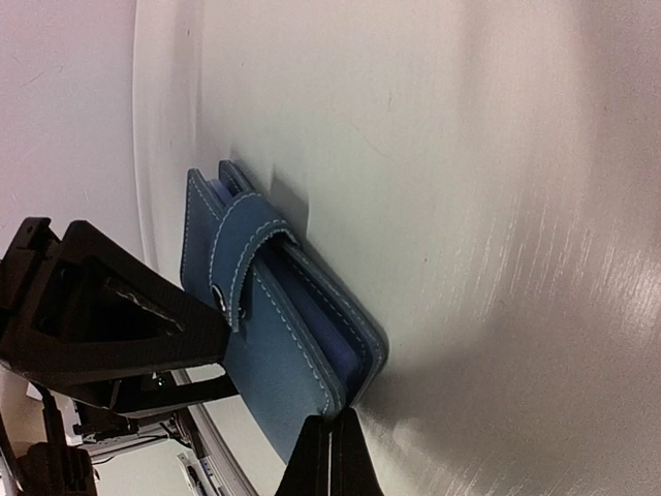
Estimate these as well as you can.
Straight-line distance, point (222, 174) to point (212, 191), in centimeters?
Approximately 1.8 centimeters.

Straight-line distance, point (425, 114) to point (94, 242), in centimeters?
Approximately 12.6 centimeters.

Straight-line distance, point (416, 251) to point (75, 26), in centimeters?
Approximately 57.4 centimeters.

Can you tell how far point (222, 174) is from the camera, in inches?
Around 5.5 inches.

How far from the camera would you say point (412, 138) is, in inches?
Depth: 2.6 inches.

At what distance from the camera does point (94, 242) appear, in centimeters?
The depth is 12.0 centimeters.

